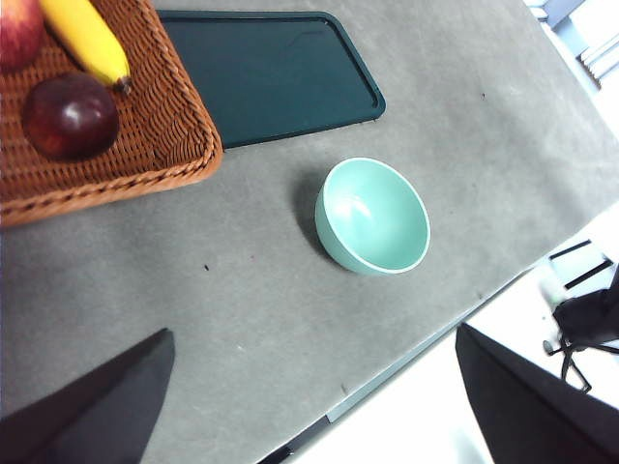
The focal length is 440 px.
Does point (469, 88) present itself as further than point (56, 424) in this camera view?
Yes

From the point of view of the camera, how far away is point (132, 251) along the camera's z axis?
347 millimetres

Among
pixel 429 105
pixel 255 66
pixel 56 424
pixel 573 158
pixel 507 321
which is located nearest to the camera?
pixel 56 424

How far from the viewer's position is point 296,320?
0.390 m

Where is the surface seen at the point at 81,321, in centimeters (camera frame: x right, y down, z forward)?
(-16.5, 6.2, 31.0)

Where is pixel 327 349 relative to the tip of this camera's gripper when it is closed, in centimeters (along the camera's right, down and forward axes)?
(0.8, 7.5, 27.1)

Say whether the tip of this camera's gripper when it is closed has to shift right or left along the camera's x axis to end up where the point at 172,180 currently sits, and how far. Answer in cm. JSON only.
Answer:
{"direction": "left", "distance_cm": 10.6}

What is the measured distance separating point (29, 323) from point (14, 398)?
0.048m

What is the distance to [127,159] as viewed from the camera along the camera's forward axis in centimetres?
36.8

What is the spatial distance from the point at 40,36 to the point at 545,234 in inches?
25.07

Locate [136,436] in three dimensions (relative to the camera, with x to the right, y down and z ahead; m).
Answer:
(-0.042, 0.047, 0.102)

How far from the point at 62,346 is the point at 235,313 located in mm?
124

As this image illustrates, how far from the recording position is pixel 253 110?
1.514ft

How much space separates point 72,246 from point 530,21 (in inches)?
38.90

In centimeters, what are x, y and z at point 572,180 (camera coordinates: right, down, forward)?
(42.7, -8.8, 74.0)

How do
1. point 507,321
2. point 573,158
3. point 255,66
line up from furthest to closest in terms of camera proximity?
point 573,158 > point 507,321 > point 255,66

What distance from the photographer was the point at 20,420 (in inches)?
3.04

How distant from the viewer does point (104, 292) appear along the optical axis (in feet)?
1.066

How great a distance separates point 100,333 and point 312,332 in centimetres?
17.1

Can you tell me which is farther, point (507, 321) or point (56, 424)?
point (507, 321)

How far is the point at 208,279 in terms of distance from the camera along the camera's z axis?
36.7cm

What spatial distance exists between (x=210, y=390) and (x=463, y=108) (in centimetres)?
54.4

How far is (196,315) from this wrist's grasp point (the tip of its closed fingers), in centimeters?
24.9

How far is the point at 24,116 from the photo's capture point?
0.982 ft

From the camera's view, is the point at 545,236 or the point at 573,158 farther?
the point at 573,158

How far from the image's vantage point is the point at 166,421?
0.310 m

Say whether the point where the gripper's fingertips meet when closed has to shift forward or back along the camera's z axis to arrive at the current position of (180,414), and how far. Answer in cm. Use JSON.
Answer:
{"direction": "forward", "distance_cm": 19.3}
